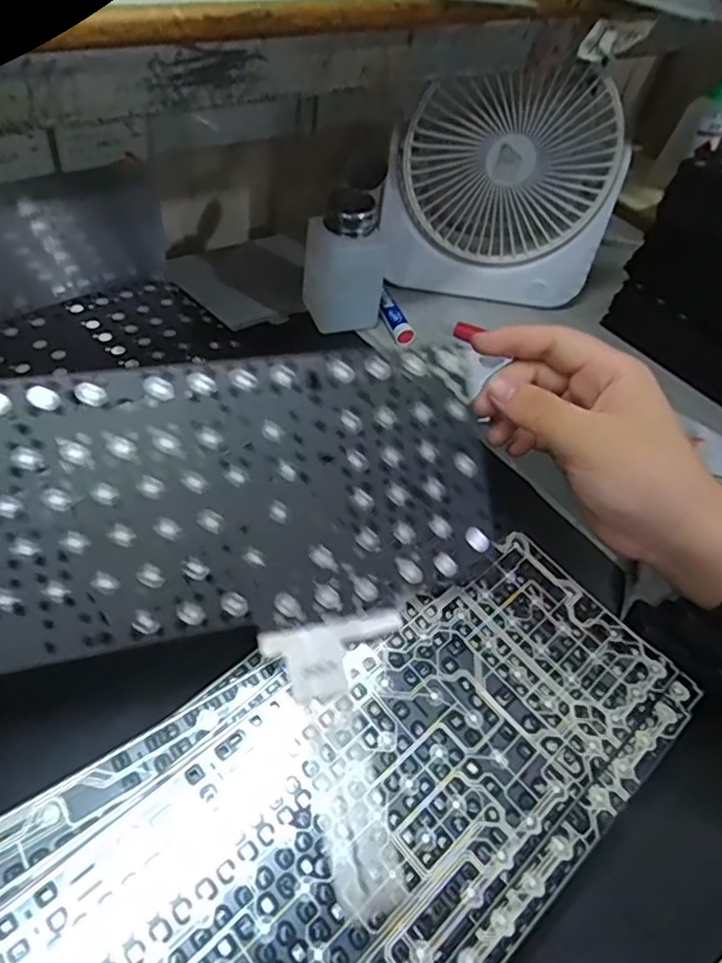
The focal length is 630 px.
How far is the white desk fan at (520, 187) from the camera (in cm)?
51.8
